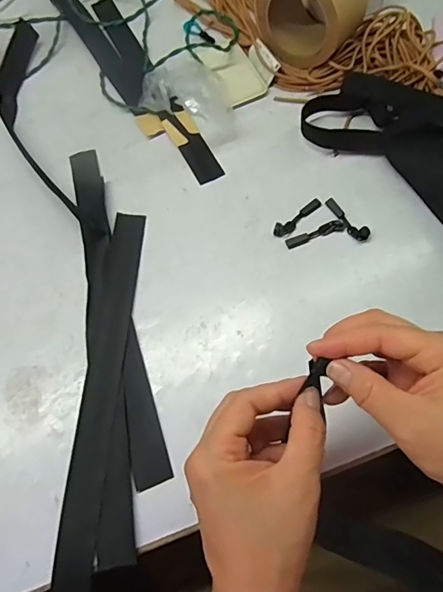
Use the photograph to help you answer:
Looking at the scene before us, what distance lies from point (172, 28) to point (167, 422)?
0.494 meters

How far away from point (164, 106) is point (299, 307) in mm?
276

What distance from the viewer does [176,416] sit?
39.6 centimetres

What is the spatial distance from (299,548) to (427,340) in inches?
5.27

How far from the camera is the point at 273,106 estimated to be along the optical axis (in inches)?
20.12

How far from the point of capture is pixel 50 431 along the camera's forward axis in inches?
15.85

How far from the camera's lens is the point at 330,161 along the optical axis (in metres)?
0.479

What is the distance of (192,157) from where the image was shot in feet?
1.624

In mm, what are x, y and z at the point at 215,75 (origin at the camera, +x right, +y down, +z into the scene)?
(-6, -252, 494)

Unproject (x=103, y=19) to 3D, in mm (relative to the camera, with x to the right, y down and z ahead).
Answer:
(-162, -382, 598)

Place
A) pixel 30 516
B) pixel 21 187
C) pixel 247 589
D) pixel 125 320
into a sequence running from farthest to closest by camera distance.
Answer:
pixel 21 187 > pixel 125 320 > pixel 30 516 > pixel 247 589

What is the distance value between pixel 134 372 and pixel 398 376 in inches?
8.88

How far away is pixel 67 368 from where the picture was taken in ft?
1.382

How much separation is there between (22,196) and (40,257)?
0.082m

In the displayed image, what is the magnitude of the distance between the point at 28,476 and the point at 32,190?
286mm

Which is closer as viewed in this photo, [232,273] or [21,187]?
[232,273]

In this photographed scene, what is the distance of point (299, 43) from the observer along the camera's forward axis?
0.505 metres

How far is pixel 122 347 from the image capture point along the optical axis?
42.3 centimetres

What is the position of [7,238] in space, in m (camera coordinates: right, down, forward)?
(-0.223, -0.062, 0.480)

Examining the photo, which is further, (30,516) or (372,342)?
(30,516)

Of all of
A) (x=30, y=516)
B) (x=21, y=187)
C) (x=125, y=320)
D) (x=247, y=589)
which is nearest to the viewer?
(x=247, y=589)

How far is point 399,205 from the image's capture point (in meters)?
0.451

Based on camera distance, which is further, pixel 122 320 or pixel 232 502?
pixel 122 320
